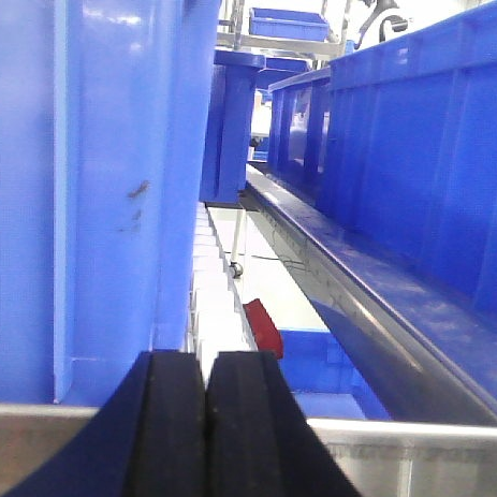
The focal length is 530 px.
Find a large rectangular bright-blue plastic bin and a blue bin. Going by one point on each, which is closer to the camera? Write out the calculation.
Large rectangular bright-blue plastic bin: pixel (438, 163), depth ≈ 33.6 cm
Blue bin: pixel (235, 69), depth ≈ 62.6 cm
Comparison: 33.6 < 62.6
Closer to the camera: large rectangular bright-blue plastic bin
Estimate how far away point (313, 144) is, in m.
0.623
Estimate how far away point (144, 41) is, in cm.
16.3
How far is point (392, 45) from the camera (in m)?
0.439
